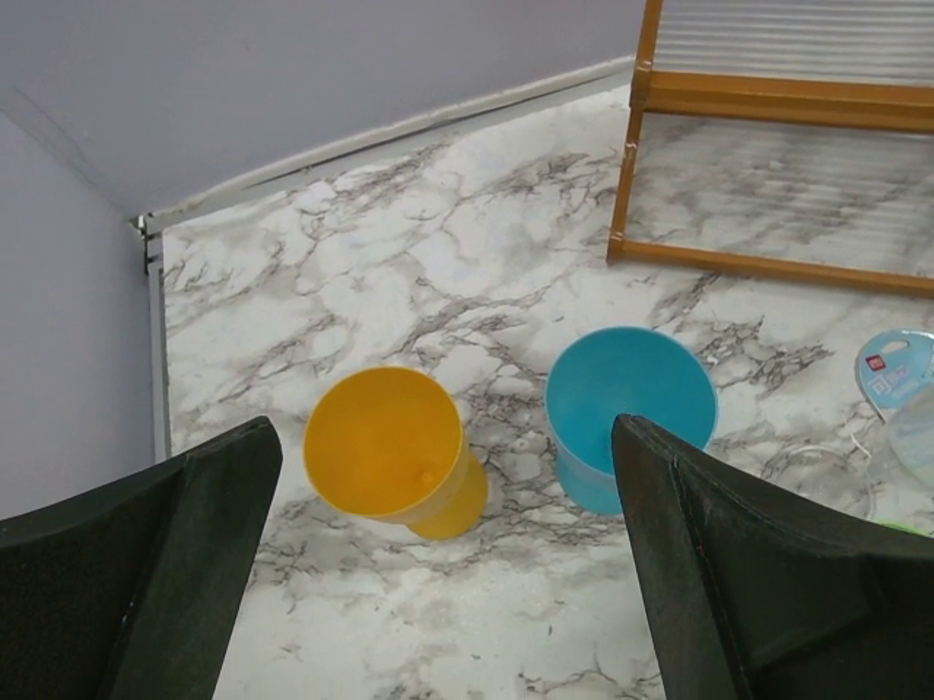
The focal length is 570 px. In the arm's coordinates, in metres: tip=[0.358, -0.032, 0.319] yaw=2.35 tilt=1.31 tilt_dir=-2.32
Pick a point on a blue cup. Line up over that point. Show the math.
Blue cup: pixel (618, 371)
Going straight down, the gripper lands at: (517, 554)
Offset right in the image ≈ 0.069 m
Offset up in the image ≈ 0.084 m
Image right, in the arm's axes = (cos(yaw), sin(yaw)) = (cos(2.35), sin(2.35)) = (-0.703, 0.711)
Image up, in the arm's axes = (-sin(yaw), cos(yaw)) = (-0.711, -0.703)
Move = offset right · image right + offset up · image up = 0.069 · (-0.703, 0.711) + 0.084 · (-0.711, -0.703) = (-0.108, -0.010) m
Goal = tip + move = (0.358, -0.032) + (-0.108, -0.010) = (0.250, -0.042) m
Distance to move = √((-0.108)² + (-0.010)²) = 0.108 m
Already lined up (within 0.02 m)? 0.108 ≥ 0.02, so no
